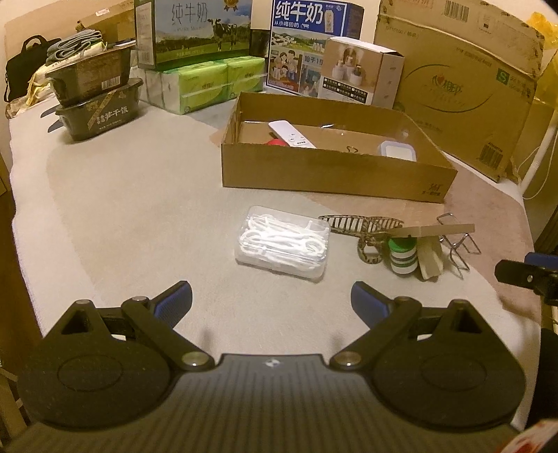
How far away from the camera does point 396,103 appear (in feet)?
1.707

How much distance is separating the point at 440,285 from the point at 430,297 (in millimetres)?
25

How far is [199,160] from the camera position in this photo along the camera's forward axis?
369mm

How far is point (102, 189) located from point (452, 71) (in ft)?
2.237

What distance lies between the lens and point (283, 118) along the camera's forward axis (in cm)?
46.6

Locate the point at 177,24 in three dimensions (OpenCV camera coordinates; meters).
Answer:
(-0.198, -0.411, 0.400)

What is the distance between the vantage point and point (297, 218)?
25.6cm

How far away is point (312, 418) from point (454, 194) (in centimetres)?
46.6

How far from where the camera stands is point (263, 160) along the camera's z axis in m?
0.297

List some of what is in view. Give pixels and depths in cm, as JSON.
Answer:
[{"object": "stacked black food tubs", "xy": [93, 101], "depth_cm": 37.3}, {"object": "grey cloth-covered tabletop", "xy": [138, 223], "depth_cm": 27.1}, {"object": "lidded container", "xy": [397, 150], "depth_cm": 34.3}, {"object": "white remote", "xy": [291, 133], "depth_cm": 40.9}, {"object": "green-and-white striped bottle", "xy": [404, 255], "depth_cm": 23.2}, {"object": "open cardboard tray", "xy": [335, 174], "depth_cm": 31.1}]

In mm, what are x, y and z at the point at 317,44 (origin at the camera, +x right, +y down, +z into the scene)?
(107, -424, 512)

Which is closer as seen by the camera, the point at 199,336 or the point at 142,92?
the point at 199,336

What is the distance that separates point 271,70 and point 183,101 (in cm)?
30.2

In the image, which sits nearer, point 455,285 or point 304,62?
point 455,285

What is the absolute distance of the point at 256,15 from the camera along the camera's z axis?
0.627 meters

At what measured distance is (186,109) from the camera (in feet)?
1.605

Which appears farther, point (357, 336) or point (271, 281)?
point (271, 281)

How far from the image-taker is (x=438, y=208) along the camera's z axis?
33.9 cm
